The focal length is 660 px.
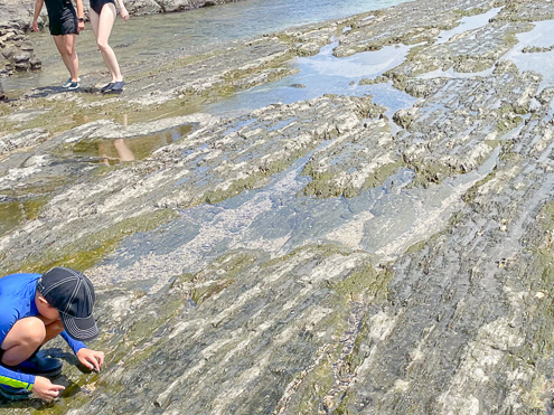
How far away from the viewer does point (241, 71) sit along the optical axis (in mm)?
11813

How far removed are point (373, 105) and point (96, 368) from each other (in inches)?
246

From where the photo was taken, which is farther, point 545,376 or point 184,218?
point 184,218

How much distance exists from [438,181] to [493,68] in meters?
5.08

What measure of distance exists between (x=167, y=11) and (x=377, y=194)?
1535 cm

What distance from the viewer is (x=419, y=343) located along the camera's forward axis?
4.28 metres

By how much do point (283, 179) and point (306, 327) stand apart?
9.50 ft

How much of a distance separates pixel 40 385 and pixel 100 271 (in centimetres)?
180

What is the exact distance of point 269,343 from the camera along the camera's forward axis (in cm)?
449

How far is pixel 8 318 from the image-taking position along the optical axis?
3.92 metres

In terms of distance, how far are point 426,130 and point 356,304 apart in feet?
13.3

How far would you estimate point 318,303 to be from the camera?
4890 mm

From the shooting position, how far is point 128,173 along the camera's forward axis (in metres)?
7.55

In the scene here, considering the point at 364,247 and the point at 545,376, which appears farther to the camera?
the point at 364,247

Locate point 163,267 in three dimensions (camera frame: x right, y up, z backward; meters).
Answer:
(-0.93, -0.52, -5.67)

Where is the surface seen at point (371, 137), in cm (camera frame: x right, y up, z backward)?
(118, 87, -813)

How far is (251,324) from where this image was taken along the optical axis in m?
4.72

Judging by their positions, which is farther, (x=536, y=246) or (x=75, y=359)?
(x=536, y=246)

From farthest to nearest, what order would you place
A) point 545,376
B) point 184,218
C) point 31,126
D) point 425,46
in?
point 425,46 → point 31,126 → point 184,218 → point 545,376

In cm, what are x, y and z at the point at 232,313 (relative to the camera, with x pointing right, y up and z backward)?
(-32, -79, -488)

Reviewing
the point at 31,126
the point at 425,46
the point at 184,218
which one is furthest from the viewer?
the point at 425,46

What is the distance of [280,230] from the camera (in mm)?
6159

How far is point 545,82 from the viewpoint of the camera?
1001 centimetres
